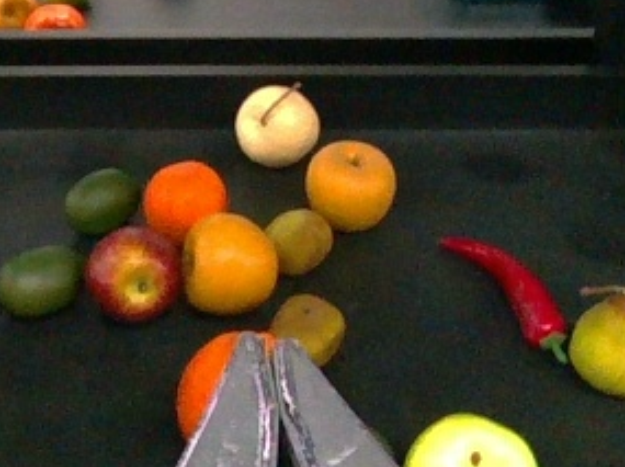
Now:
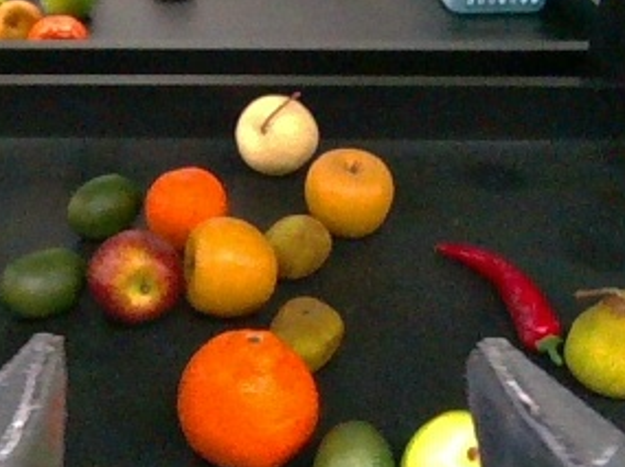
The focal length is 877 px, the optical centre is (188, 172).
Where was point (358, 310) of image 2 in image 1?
[360, 307]
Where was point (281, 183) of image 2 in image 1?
[282, 175]
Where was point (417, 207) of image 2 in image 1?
[420, 199]
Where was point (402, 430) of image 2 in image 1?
[405, 432]
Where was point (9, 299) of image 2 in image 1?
[6, 298]
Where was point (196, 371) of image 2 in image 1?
[195, 371]
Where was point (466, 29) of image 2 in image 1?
[469, 15]
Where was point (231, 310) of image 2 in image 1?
[231, 308]
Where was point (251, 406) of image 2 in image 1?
hidden
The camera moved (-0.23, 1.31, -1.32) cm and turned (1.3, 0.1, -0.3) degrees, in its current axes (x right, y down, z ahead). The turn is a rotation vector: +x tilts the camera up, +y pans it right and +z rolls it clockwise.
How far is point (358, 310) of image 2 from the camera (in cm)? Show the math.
Same point in image 1: (360, 307)
Lens distortion: small
Without the rotation = (360, 307) rotated by (-1.3, -0.1, 0.3) degrees = (358, 328)
Disparity in y = 328 − 310 = 18 px
Pixels from centre = 328 − 172 = 156 px
Depth = (focal length × move down − pixels from centre × move ahead) / disparity = (877 × 1.31 − 156 × (-1.32)) / 18 = (1148.87 − (-205.92)) / 18 = 1354.79 / 18 = 75.3 cm
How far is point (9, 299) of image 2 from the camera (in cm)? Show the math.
Same point in image 1: (6, 298)
Lens distortion: small
Without the rotation = (6, 298) rotated by (-1.3, -0.1, 0.3) degrees = (3, 317)
Disparity in y = 317 − 299 = 18 px
Pixels from centre = 317 − 172 = 145 px
Depth = (focal length × move down − pixels from centre × move ahead) / disparity = (877 × 1.31 − 145 × (-1.32)) / 18 = (1148.87 − (-191.4)) / 18 = 1340.27 / 18 = 74.5 cm
